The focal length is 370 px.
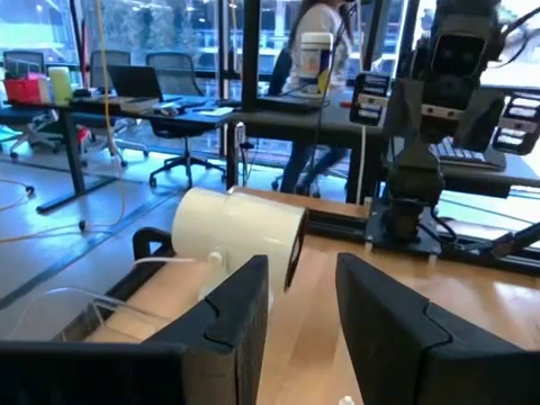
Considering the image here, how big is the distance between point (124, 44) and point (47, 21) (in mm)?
876

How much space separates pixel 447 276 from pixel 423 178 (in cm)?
16.3

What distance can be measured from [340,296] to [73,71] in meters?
4.209

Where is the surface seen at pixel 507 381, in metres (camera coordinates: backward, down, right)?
(-0.040, 0.020, 0.026)

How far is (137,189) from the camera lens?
117.38 inches

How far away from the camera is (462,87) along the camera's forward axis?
0.387m

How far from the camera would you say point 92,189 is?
2.944 m

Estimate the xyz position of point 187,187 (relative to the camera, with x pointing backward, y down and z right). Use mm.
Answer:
(-3081, -128, -705)

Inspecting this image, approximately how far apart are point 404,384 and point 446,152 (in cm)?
98.3

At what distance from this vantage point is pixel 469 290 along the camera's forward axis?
1.830ft

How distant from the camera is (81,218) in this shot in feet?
8.173

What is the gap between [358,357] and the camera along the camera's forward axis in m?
0.085

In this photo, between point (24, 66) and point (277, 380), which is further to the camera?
point (24, 66)

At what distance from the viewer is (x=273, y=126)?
0.981 metres

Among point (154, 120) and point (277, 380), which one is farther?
point (154, 120)

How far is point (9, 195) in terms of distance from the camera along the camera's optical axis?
9.058 feet

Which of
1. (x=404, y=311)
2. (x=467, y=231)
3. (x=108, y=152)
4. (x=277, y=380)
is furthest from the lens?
(x=108, y=152)

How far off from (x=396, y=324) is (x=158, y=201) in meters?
2.875

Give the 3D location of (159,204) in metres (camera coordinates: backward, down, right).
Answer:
(-2.758, 0.014, -0.848)

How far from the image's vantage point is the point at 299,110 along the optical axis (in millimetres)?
1030

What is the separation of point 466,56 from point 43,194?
3157 mm

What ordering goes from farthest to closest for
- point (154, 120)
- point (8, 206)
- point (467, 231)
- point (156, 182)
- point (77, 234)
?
point (156, 182) → point (8, 206) → point (77, 234) → point (154, 120) → point (467, 231)
